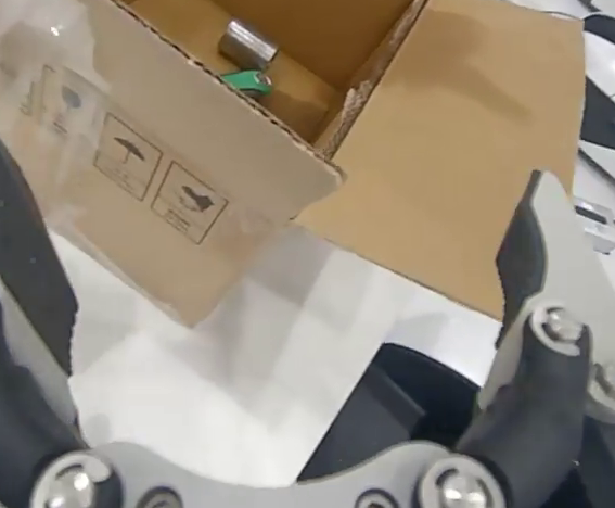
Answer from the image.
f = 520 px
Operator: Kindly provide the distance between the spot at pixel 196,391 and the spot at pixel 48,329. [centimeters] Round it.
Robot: about 27cm
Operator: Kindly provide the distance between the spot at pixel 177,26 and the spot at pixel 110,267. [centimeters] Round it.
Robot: about 26cm
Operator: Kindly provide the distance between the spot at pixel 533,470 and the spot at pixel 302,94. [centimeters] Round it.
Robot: about 47cm
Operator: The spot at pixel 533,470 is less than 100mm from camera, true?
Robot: yes
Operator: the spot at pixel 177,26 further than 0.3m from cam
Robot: yes
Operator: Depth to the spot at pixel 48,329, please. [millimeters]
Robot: about 98mm
